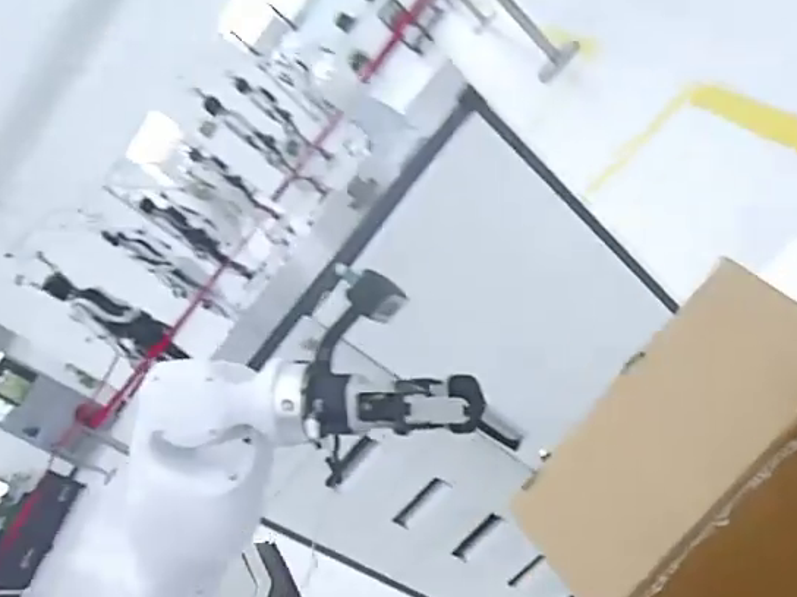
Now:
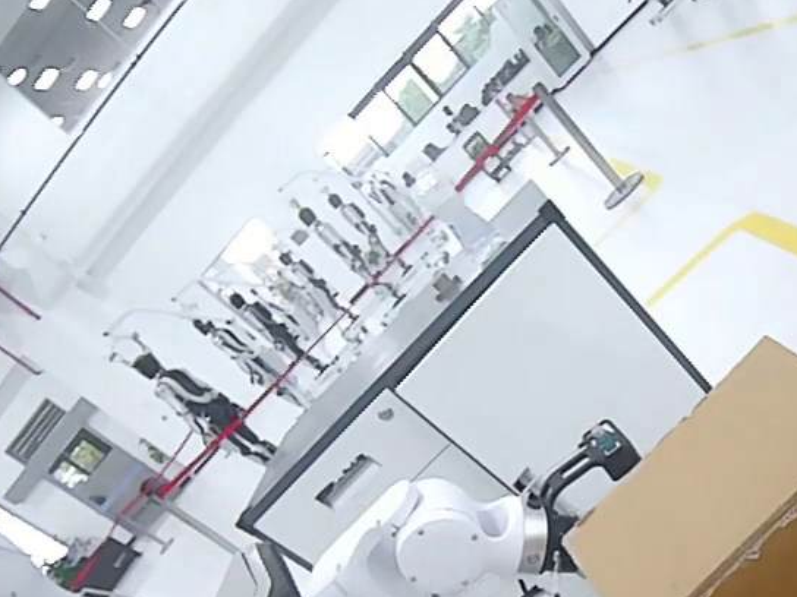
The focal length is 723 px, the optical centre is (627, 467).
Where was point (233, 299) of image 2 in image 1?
[143, 204]
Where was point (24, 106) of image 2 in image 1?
out of view
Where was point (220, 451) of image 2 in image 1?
[150, 373]
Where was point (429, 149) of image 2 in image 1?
[342, 20]
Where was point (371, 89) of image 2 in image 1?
out of view
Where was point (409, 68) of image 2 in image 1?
out of view
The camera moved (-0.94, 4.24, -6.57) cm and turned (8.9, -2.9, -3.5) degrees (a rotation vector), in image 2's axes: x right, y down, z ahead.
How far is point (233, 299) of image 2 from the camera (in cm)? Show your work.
Same point in image 1: (143, 204)
Lens distortion: too large to triangulate
Estimated depth: about 481.9 cm
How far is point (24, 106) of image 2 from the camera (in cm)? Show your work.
Same point in image 1: out of view, so can't triangulate
Estimated depth: about 456.3 cm
